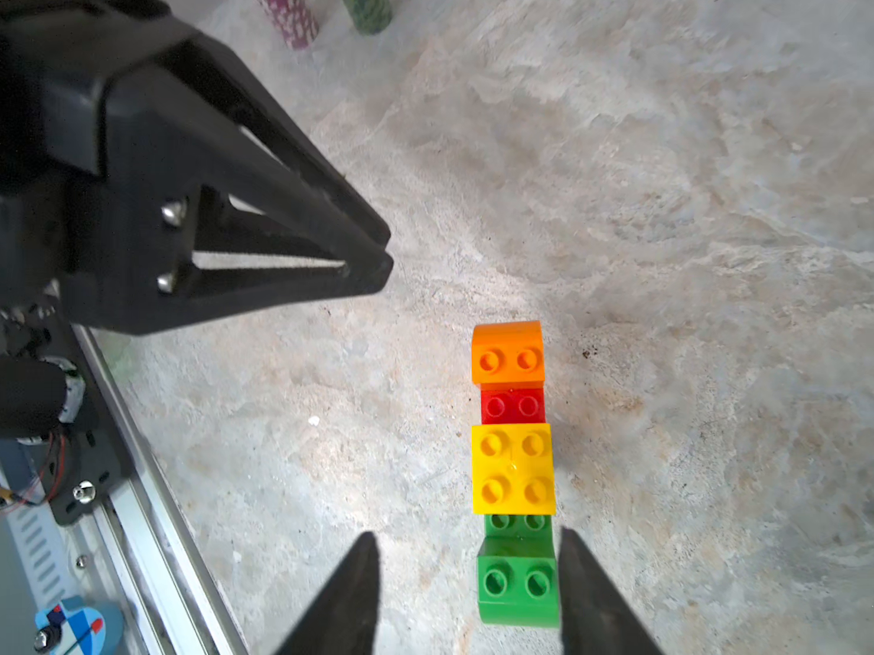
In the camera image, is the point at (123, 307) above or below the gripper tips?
above
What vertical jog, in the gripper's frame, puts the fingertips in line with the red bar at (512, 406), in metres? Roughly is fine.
down 0.02 m
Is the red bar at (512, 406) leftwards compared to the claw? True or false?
false
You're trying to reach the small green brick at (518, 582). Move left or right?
right
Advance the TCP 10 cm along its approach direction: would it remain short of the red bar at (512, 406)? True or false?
false
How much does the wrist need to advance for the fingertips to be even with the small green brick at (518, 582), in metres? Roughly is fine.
approx. 0.03 m
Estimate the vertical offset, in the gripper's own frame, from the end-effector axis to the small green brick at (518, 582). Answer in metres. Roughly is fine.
down 0.06 m
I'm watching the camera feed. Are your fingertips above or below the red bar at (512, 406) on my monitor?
below
